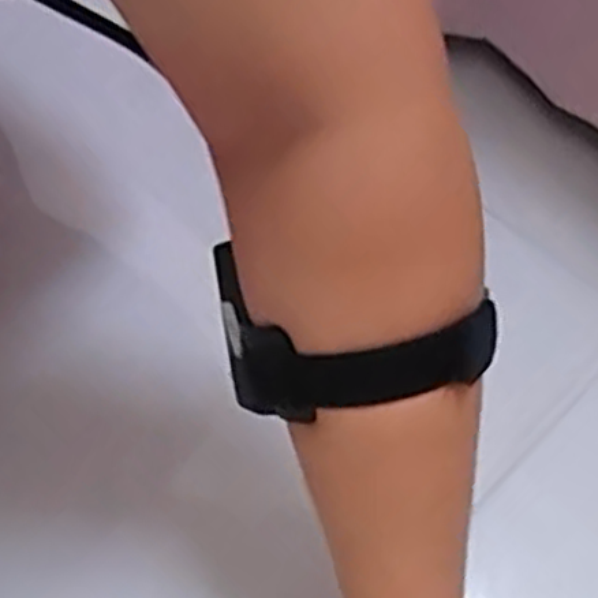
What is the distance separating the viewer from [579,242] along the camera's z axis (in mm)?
556

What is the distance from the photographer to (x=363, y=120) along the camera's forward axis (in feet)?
0.817

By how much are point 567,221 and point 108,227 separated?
0.367m

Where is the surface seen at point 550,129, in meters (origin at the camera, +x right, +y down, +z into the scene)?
(0.158, -0.104, 0.572)

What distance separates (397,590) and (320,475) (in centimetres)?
4.9

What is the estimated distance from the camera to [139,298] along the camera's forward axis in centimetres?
72.8

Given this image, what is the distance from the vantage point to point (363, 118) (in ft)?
0.816

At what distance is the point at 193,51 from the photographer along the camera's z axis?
26.2 centimetres

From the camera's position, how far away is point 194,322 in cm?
71.8

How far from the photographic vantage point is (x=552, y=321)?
577 millimetres

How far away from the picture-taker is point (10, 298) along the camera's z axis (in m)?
0.728

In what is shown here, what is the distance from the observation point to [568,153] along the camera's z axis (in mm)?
565

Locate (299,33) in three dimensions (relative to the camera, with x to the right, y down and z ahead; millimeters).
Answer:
(1, -67, 244)

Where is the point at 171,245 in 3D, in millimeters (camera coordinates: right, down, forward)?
(-100, -40, 731)
